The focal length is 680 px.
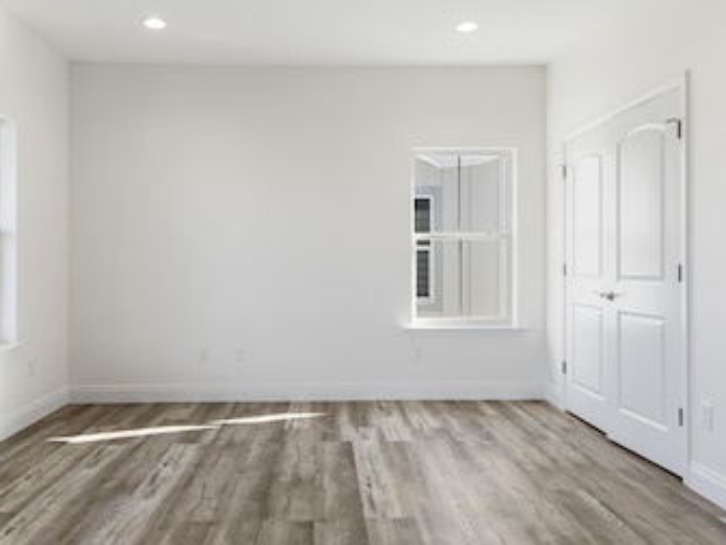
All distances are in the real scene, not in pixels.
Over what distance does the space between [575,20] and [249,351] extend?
3.47m

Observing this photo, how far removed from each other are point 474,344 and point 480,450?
1.58m

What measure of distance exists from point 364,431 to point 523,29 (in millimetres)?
2957

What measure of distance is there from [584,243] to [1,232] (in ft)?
13.2

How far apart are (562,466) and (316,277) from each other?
8.20 feet

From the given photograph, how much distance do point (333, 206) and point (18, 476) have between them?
2.98m

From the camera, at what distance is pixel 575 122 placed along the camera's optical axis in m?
4.92

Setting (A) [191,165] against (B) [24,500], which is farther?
(A) [191,165]

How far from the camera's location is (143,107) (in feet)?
17.9

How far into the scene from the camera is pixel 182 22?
4.43m

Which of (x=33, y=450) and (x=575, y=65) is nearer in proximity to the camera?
(x=33, y=450)

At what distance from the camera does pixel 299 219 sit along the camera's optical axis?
554cm

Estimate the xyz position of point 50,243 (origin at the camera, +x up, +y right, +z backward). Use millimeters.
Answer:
(227, -2373, -5105)

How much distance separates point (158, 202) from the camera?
548 cm

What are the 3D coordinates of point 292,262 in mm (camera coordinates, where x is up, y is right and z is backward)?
(86, -578, -5539)

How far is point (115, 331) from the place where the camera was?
18.0 ft

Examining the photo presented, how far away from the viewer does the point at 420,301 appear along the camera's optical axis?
5.75 meters

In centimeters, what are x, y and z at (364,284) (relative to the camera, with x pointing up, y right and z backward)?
(-9, 1, -556)

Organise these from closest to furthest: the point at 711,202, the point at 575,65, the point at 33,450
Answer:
the point at 711,202, the point at 33,450, the point at 575,65

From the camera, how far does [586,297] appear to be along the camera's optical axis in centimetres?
480

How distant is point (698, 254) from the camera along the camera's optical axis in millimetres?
3349

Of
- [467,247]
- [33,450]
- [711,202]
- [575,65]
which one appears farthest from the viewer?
[467,247]

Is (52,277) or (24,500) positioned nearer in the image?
(24,500)
